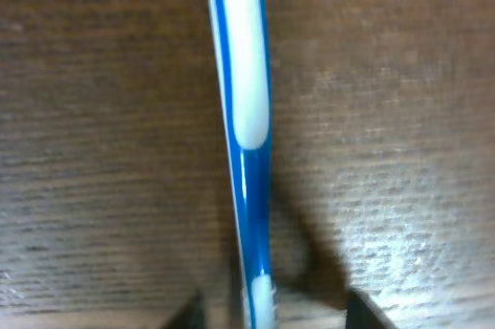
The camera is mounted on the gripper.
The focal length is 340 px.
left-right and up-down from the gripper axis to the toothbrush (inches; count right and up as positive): (-0.2, +2.9)
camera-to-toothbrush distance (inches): 2.6
